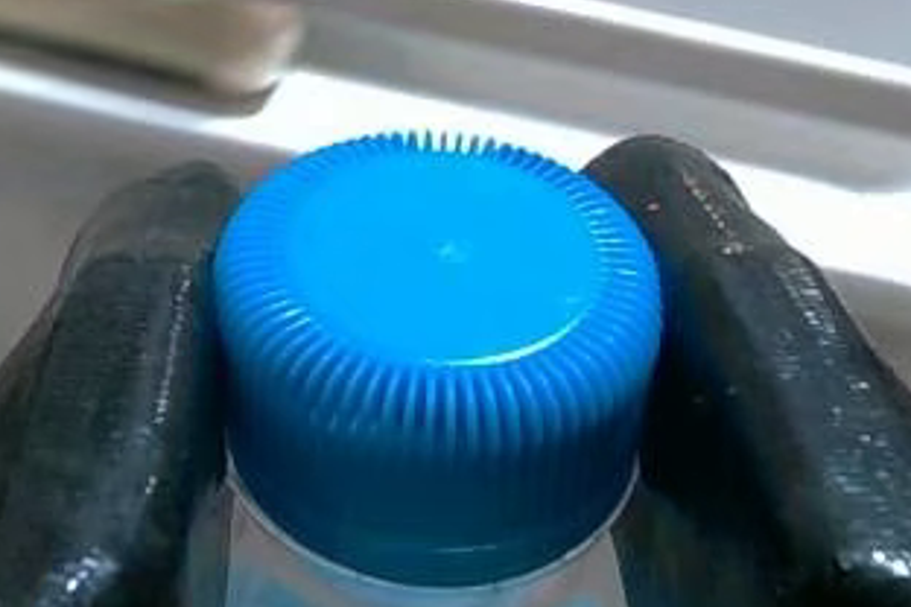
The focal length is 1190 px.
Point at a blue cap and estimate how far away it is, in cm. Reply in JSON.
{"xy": [439, 307], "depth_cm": 7.1}
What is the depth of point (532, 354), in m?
0.069
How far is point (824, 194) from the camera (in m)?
0.253
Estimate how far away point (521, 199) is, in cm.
8.0
